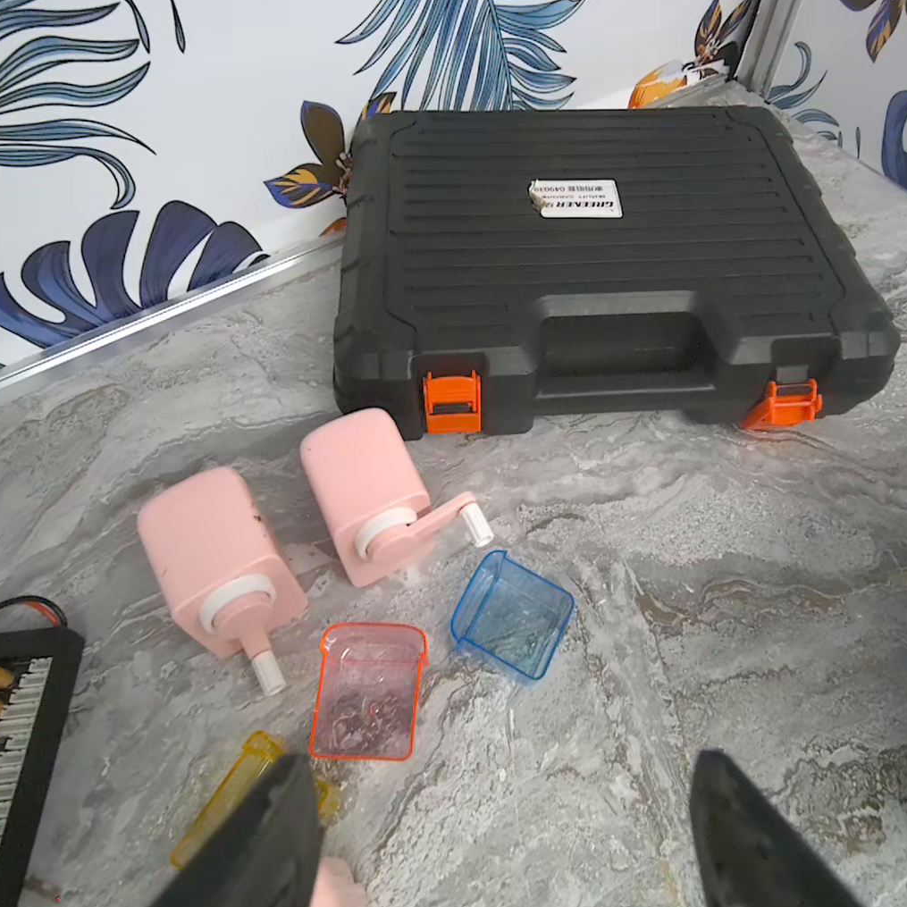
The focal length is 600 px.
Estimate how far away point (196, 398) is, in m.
0.432
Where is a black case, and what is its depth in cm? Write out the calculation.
Pixel: (693, 300)
Edges: (342, 276), (859, 268)
Size in pixels = √((859 − 342)² + (276 − 268)²) = 517 px
True size ≈ 34.9 cm
Depth = focal length × true size / size in pixels = 600 × 34.9 / 517 = 40.5 cm
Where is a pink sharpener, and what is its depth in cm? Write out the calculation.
Pixel: (229, 586)
Edges: (175, 486), (282, 687)
Size in pixels = √((282 − 175)² + (687 − 486)²) = 228 px
True size ≈ 11.2 cm
Depth = focal length × true size / size in pixels = 600 × 11.2 / 228 = 29.5 cm
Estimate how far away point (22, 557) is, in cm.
36.5
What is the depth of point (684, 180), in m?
0.458
